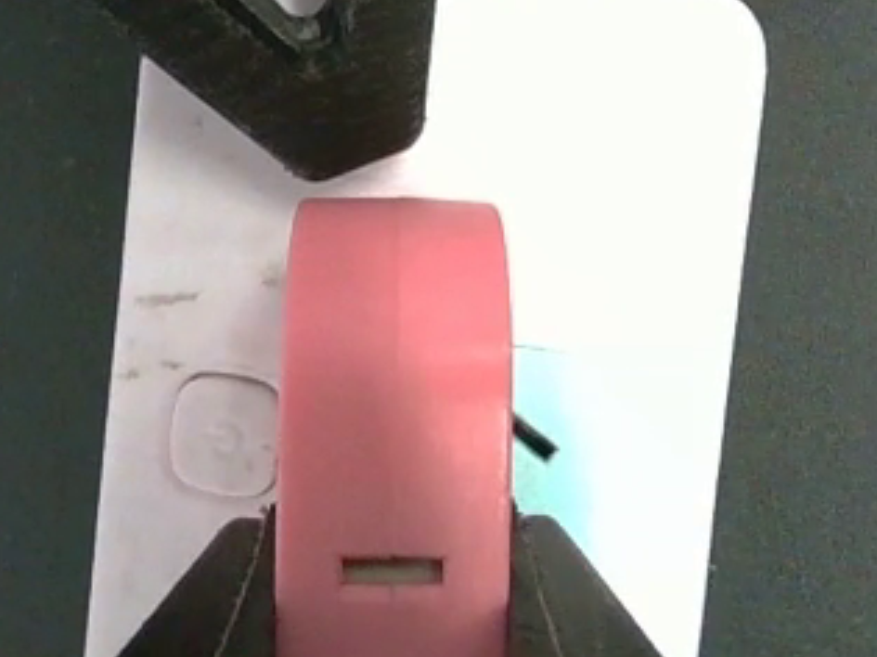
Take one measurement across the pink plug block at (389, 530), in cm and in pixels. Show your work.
Real size ≈ 1.6 cm
Opposite edges: (279, 529), (507, 532)
Apparent size = √((507 − 279)² + (532 − 529)²) = 228 px
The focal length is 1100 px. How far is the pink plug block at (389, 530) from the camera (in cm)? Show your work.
Distance = focal length × real size ÷ apparent size = 1100 × 1.6 ÷ 228 = 7.7 cm
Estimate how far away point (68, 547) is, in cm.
18.0
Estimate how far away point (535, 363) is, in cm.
12.8
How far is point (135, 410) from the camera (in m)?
0.141
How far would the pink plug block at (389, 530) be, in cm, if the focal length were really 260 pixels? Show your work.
Distance = focal length × real size ÷ apparent size = 260 × 1.6 ÷ 228 = 1.8 cm
